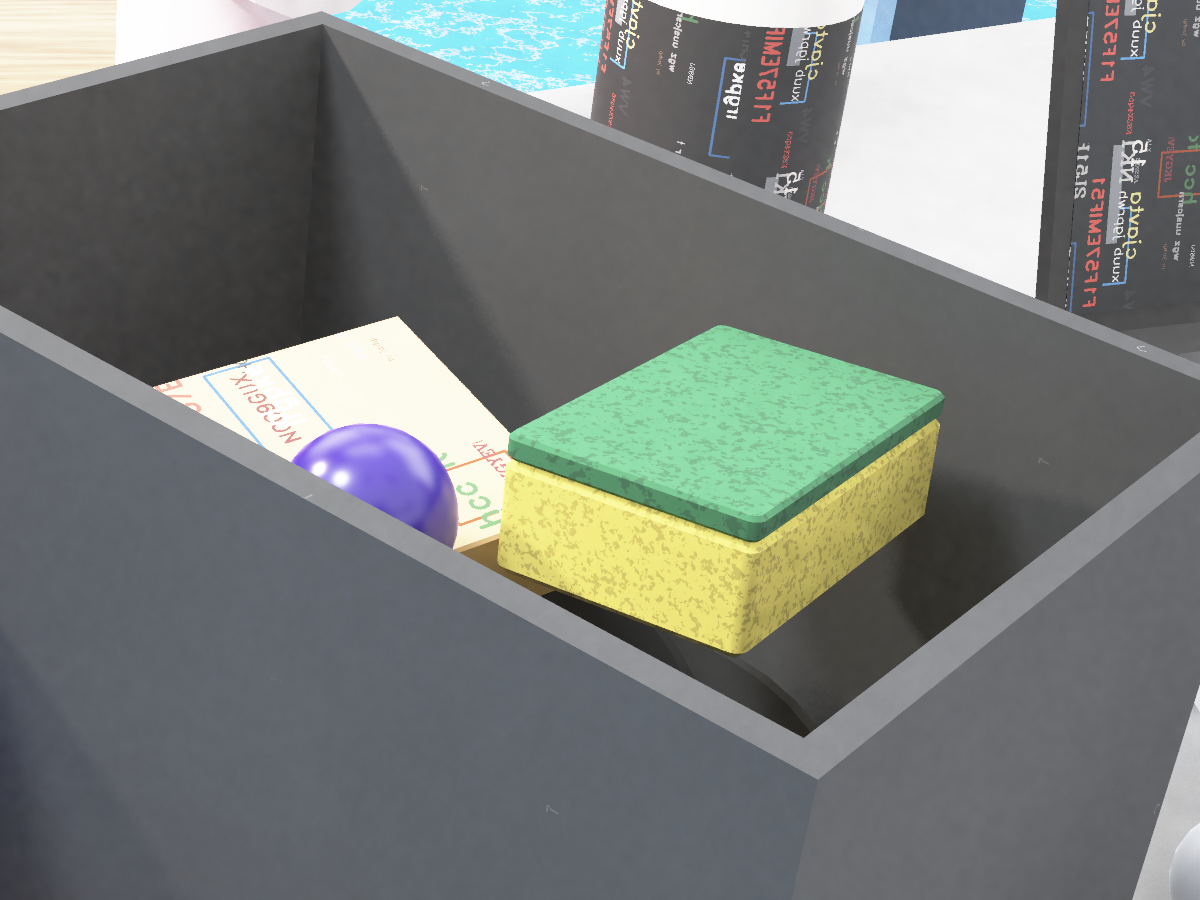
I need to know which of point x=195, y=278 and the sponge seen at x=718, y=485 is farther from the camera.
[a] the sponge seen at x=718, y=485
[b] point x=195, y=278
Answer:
b
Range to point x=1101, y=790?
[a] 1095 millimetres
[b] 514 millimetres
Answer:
b
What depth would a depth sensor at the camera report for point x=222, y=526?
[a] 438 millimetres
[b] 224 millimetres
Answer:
a
